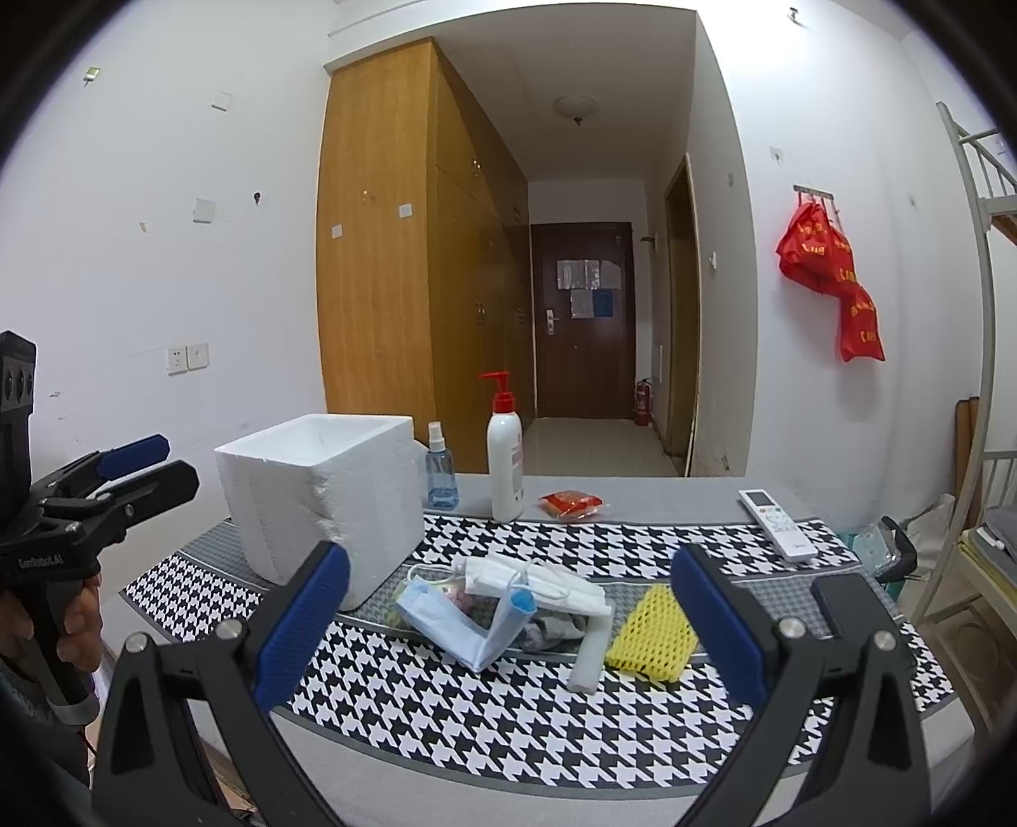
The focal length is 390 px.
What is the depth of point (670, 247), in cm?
243.4
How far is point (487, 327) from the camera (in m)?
2.341
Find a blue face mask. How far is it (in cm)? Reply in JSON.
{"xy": [421, 604], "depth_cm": 29.7}
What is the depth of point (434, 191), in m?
1.434
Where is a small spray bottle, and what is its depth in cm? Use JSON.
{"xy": [443, 492], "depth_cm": 56.7}
